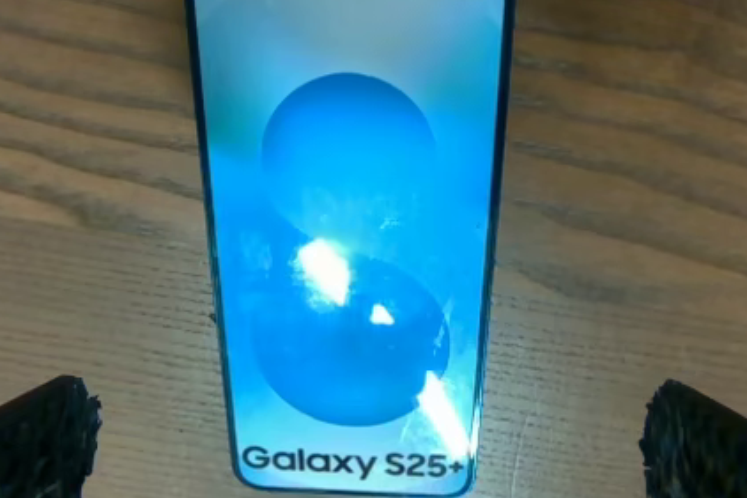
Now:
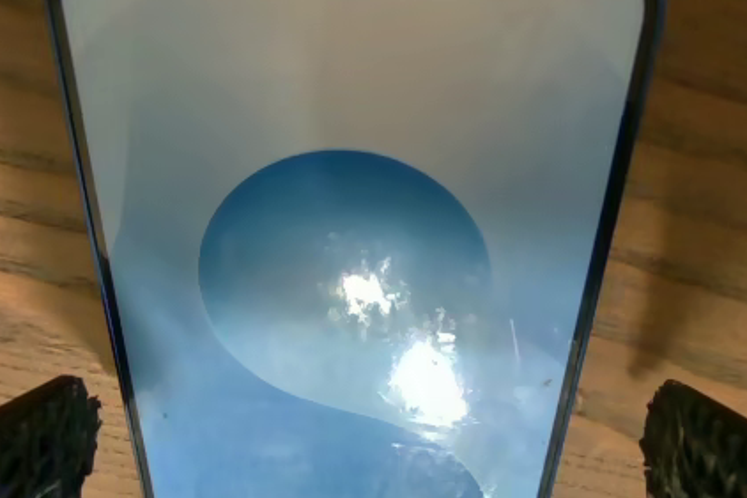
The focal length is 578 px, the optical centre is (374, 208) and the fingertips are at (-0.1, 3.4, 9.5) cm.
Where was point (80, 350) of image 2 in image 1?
[162, 231]
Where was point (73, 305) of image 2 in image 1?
[159, 199]
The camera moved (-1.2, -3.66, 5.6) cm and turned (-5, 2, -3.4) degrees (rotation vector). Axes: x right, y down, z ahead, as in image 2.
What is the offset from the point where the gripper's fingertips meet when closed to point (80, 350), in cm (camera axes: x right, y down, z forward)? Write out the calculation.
In image 1: (162, 231)
Lens distortion: small
Without the rotation = (162, 231) rotated by (5, -2, 3.4) degrees = (139, 167)
Shift in y = 167 - 350 = -183 px
Pixels from centre = 167 - 208 = -41 px
Depth = (focal length * move down - pixels from centre * move ahead) / shift = (578 * (-3.66) - (-41) * 5.6) / (-183) = (-2115.48 - (-229.6)) / (-183) = -1885.88 / (-183) = 10.3 cm
Right of the camera = (x - centre x) * depth / focal length = (80 - 374) * 10.3 / 578 = -5.2 cm
Down from the camera = (y - centre y) * depth / focal length = (350 - 208) * 10.3 / 578 = 2.5 cm
Offset = (right, down, depth) - fingertips = (-5.2, 2.5, 10.3) - (-0.1, 3.4, 9.5) = (-5.1, -0.9, 0.8) cm
Would the fingertips close on that exact spot? no
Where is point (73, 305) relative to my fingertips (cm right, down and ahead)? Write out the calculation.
In image 1: (159, 199)
Lens distortion: small
Without the rotation = (159, 199) rotated by (5, -2, 3.4) degrees = (137, 134)
Shift in y = 134 - 305 = -171 px
Pixels from centre = 134 - 208 = -74 px
Depth = (focal length * move down - pixels from centre * move ahead) / shift = (578 * (-3.66) - (-74) * 5.6) / (-171) = (-2115.48 - (-414.4)) / (-171) = -1701.08 / (-171) = 9.9 cm
Right of the camera = (x - centre x) * depth / focal length = (73 - 374) * 9.9 / 578 = -5.2 cm
Down from the camera = (y - centre y) * depth / focal length = (305 - 208) * 9.9 / 578 = 1.7 cm
Offset = (right, down, depth) - fingertips = (-5.2, 1.7, 9.9) - (-0.1, 3.4, 9.5) = (-5.1, -1.7, 0.4) cm
Would the fingertips close on that exact spot? no
